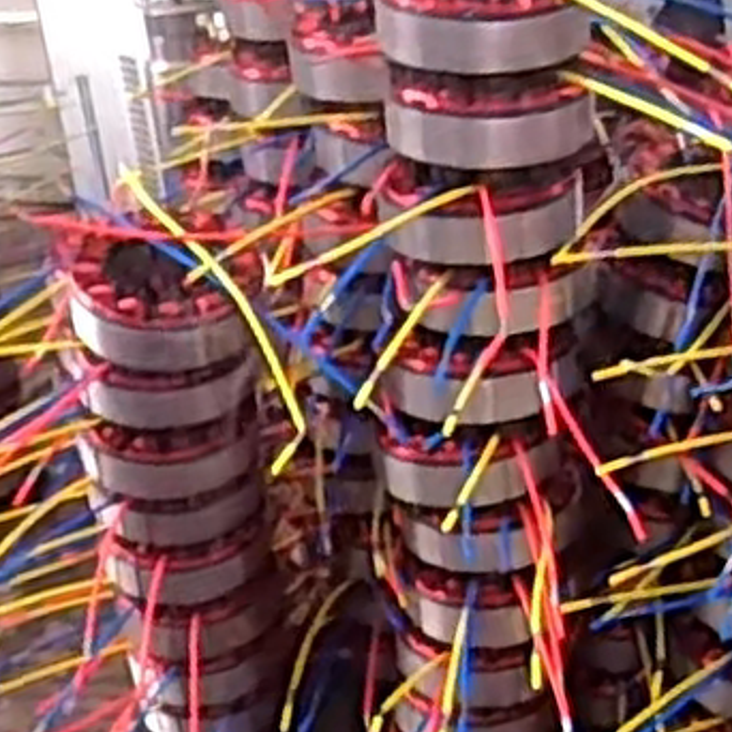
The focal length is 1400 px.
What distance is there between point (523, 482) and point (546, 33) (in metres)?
0.191

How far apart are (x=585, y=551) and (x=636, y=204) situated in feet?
0.566

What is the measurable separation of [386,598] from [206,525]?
0.097 m

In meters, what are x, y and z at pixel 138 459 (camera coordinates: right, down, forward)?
(-0.105, 0.043, 0.660)

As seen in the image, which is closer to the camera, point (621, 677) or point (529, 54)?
point (529, 54)

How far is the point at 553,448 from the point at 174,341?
17.6 centimetres

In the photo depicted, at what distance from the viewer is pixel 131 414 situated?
2.123 ft

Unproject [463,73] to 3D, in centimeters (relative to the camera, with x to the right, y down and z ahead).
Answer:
(3.9, -11.6, 56.3)

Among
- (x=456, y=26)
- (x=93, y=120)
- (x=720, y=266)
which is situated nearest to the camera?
(x=456, y=26)

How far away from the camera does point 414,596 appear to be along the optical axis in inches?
26.26

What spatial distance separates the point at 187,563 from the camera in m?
0.701

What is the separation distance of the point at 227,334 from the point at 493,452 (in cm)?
12.8

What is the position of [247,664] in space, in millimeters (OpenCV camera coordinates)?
(-63, 159, 749)

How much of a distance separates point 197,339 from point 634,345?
208 millimetres

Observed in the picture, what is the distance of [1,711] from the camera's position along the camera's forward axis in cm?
82.2

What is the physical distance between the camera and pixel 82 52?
122.9 cm

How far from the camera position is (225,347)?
62.9cm

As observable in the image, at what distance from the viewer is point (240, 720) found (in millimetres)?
765

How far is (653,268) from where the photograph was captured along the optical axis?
653 mm

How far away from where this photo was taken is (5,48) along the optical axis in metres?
1.413

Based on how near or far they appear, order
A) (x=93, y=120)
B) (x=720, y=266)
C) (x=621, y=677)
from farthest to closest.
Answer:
(x=93, y=120), (x=621, y=677), (x=720, y=266)

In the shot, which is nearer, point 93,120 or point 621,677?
point 621,677
